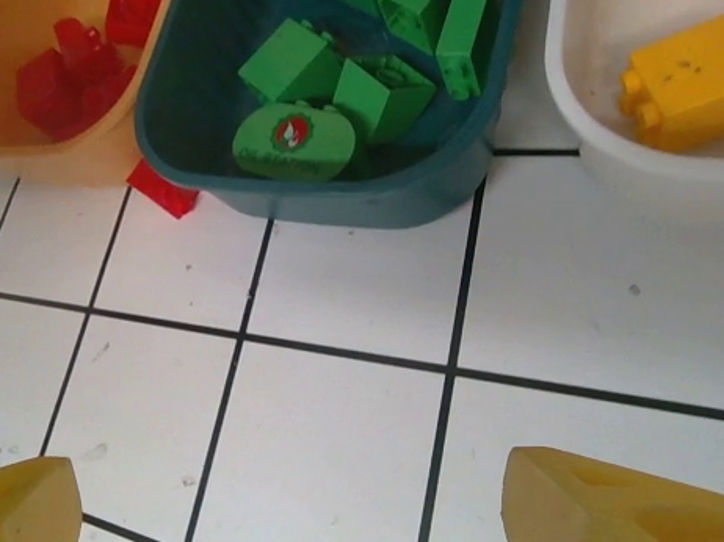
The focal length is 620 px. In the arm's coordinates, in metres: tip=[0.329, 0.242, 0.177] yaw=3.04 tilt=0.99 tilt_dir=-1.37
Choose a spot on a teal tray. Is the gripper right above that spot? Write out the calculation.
Teal tray: pixel (400, 196)
Spot straight below the gripper: (472, 530)
Error right in the picture ≈ 0.000 m
Error up in the picture ≈ 0.110 m
Picture right, in the arm's axes = (cos(yaw), sin(yaw)) = (cos(3.04), sin(3.04)) = (-0.995, 0.101)
Picture up, in the arm's axes = (-sin(yaw), cos(yaw)) = (-0.101, -0.995)
Move = error right · picture right + error up · picture up = 0.000 · (-0.995, 0.101) + 0.110 · (-0.101, -0.995) = (-0.011, -0.109) m
New position = tip + move = (0.329, 0.242) + (-0.011, -0.109) = (0.318, 0.133) m
Length of the move = √((-0.011)² + (-0.109)²) = 0.110 m
Lined up (within 0.02 m)? 0.110 ≥ 0.02, so no
